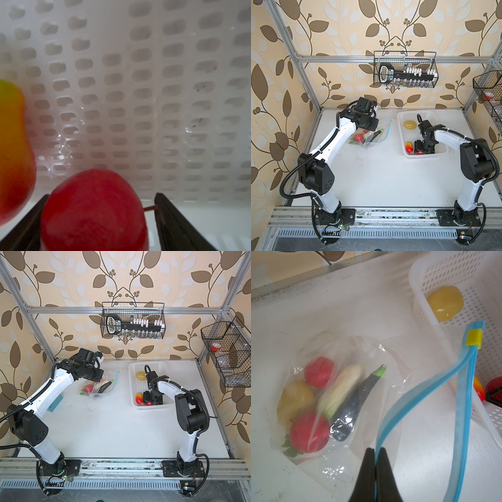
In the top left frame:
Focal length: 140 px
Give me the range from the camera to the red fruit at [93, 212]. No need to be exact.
Approximately 6 centimetres.
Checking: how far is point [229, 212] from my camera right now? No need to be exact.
That's 12 centimetres.
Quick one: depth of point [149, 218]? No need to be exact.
It's 9 centimetres away.
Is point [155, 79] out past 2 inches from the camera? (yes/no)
Yes.
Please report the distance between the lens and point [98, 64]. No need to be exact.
I'd estimate 8 centimetres.
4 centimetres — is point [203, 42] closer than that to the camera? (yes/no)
No.
